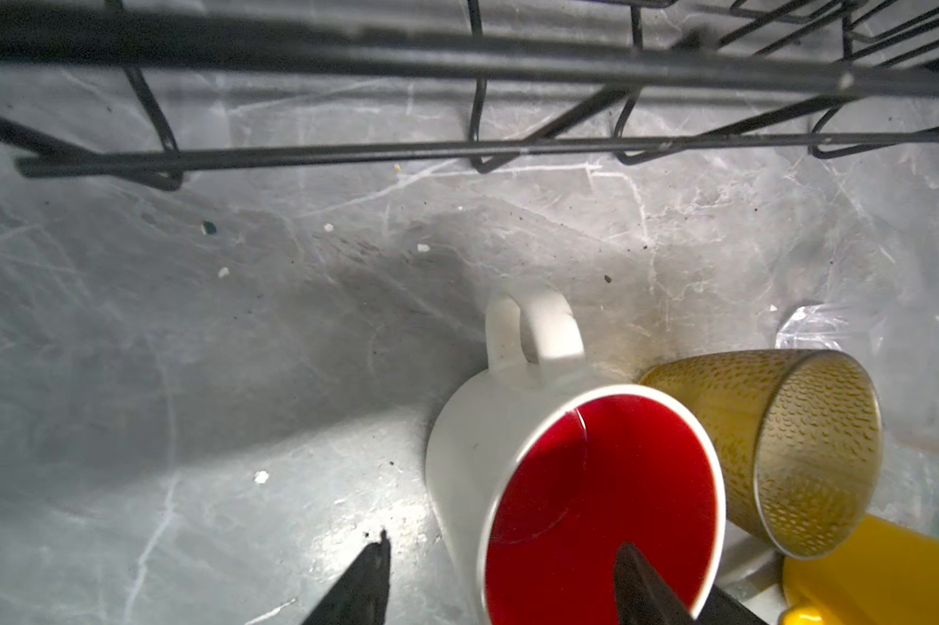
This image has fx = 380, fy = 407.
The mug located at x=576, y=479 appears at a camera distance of eighteen centimetres.
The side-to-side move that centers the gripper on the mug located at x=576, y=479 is four centimetres right.
